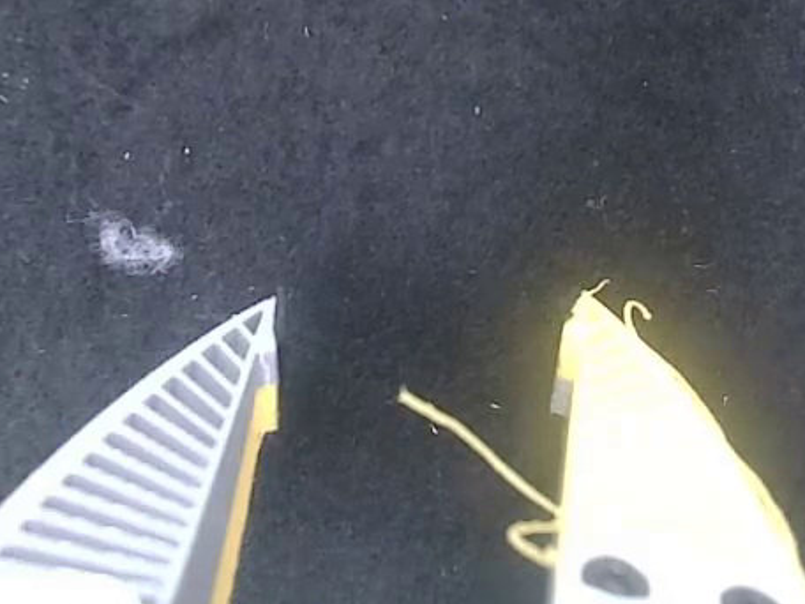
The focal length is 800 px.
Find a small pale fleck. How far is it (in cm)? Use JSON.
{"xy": [133, 244], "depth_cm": 14.2}
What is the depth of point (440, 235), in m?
0.152
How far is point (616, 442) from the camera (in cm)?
9.5
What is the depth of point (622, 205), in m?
0.157
